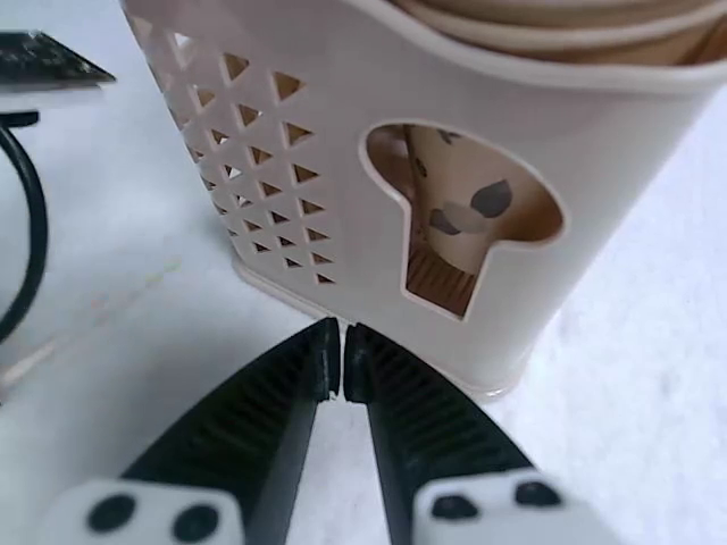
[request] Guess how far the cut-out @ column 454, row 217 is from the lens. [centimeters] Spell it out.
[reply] fourteen centimetres
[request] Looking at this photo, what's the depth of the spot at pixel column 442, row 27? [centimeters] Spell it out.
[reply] nine centimetres
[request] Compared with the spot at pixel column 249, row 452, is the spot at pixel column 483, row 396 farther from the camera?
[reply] yes
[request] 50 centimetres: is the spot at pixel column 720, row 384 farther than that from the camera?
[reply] no
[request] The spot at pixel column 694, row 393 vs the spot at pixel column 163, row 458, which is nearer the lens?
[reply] the spot at pixel column 163, row 458
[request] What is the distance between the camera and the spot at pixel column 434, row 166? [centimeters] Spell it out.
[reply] thirteen centimetres
